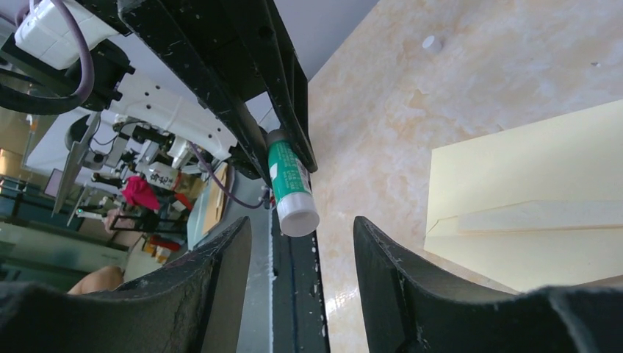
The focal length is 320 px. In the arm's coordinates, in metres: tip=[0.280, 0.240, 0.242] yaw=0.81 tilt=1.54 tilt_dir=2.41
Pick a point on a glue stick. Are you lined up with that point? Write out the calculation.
Glue stick: pixel (299, 218)
Going straight down, the gripper lands at: (303, 222)
Offset right in the picture: about -0.003 m
Offset up in the picture: about 0.003 m
Picture right, in the arm's axes = (cos(yaw), sin(yaw)) = (cos(0.81), sin(0.81)) = (0.689, 0.724)
Picture up, in the arm's axes = (-sin(yaw), cos(yaw)) = (-0.724, 0.689)
Move = offset right * picture right + offset up * picture up = -0.003 * (0.689, 0.724) + 0.003 * (-0.724, 0.689) = (-0.004, 0.000) m
Target = tip + move = (0.280, 0.240) + (-0.004, 0.000) = (0.276, 0.240) m
Length of the move = sqrt((-0.004)^2 + 0.000^2) = 0.004 m
Lined up (within 0.02 m)? 0.004 < 0.02, so yes
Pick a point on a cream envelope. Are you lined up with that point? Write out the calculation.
Cream envelope: pixel (550, 161)
Going straight down, the gripper lands at: (303, 222)
Offset right in the picture: about 0.082 m
Offset up in the picture: about 0.113 m
Picture right, in the arm's axes = (cos(yaw), sin(yaw)) = (cos(0.81), sin(0.81)) = (0.689, 0.724)
Picture up, in the arm's axes = (-sin(yaw), cos(yaw)) = (-0.724, 0.689)
Move = offset right * picture right + offset up * picture up = 0.082 * (0.689, 0.724) + 0.113 * (-0.724, 0.689) = (-0.025, 0.137) m
Target = tip + move = (0.280, 0.240) + (-0.025, 0.137) = (0.255, 0.377) m
Length of the move = sqrt((-0.025)^2 + 0.137^2) = 0.139 m
Lined up (within 0.02 m)? 0.139 >= 0.02, so no
